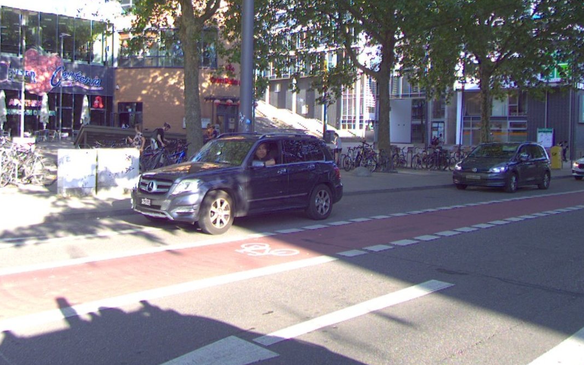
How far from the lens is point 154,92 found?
143 ft

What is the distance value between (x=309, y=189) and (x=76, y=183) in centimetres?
512

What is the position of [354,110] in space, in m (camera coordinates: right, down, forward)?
(8.09, -9.26, 74.90)

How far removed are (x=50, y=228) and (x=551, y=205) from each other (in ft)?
38.0

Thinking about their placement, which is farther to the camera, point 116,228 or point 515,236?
point 515,236

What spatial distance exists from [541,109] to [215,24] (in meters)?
49.2

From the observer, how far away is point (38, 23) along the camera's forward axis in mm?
38794

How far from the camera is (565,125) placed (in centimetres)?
5755

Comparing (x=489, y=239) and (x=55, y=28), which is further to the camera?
(x=55, y=28)

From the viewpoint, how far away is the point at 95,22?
19625mm

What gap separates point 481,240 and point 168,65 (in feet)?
125

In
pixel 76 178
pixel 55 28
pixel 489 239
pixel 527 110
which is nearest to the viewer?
pixel 489 239

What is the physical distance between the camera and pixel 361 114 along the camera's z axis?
77.2 metres

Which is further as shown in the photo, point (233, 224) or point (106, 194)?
point (106, 194)

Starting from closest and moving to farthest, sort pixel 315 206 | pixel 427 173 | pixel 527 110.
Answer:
pixel 315 206 < pixel 427 173 < pixel 527 110

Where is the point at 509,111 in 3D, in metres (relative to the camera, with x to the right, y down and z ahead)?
(22.08, -7.26, 61.22)

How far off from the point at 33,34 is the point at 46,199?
3578cm

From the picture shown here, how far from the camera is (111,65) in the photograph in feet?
144

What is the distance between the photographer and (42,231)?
26.5 ft

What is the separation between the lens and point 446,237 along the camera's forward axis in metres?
9.16

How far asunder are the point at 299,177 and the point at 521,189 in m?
11.2

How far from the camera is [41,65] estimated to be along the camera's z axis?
3929cm

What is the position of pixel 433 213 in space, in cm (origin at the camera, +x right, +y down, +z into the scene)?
(286, 58, 1212)
